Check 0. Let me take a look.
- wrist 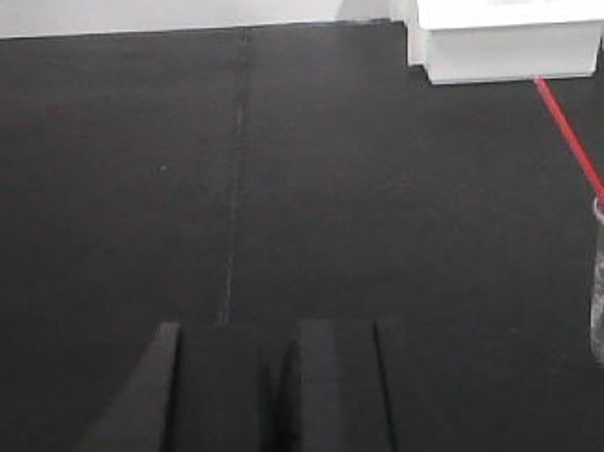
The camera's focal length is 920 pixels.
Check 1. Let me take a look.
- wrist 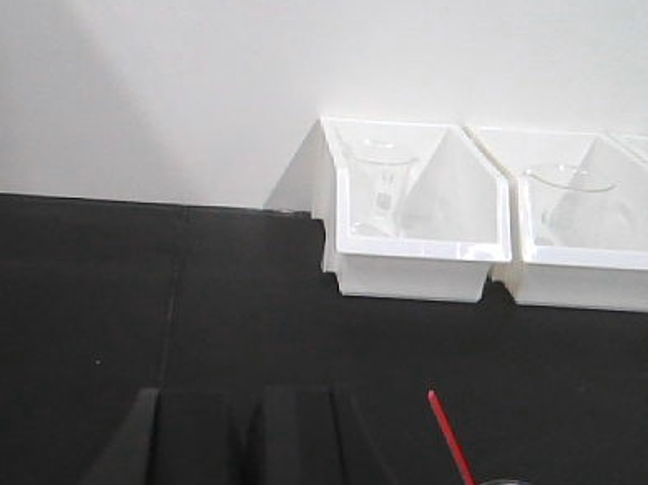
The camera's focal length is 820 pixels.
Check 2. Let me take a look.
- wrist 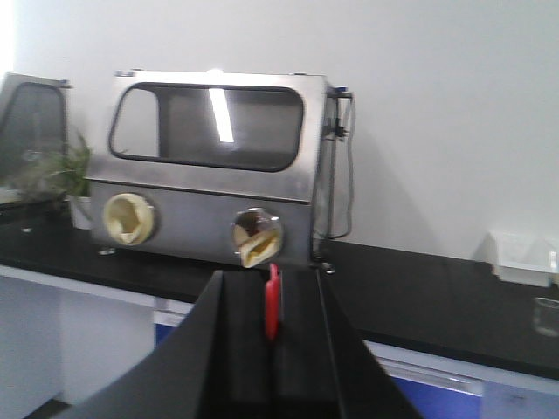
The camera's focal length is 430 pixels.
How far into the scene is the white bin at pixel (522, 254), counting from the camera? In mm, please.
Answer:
1293 millimeters
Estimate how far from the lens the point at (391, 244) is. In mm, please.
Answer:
1619 millimeters
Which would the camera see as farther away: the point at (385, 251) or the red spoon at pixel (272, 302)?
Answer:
The point at (385, 251)
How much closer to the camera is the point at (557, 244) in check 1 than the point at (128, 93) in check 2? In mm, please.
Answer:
566 millimeters
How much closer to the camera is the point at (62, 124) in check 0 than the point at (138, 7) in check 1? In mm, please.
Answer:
135 millimeters
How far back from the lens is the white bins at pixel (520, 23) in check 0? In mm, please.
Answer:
681 millimeters
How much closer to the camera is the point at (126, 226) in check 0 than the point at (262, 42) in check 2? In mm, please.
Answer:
1097 millimeters
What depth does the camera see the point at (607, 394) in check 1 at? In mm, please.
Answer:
649 millimeters
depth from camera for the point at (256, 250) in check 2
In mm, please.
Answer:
1074 millimeters
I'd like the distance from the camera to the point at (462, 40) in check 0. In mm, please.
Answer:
700 millimeters
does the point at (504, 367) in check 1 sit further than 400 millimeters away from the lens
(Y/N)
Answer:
Y
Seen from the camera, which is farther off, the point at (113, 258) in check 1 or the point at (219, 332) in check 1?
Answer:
The point at (113, 258) in check 1
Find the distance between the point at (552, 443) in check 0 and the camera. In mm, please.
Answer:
365 millimeters
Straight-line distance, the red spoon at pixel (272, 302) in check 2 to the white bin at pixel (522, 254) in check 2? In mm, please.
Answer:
1416 millimeters
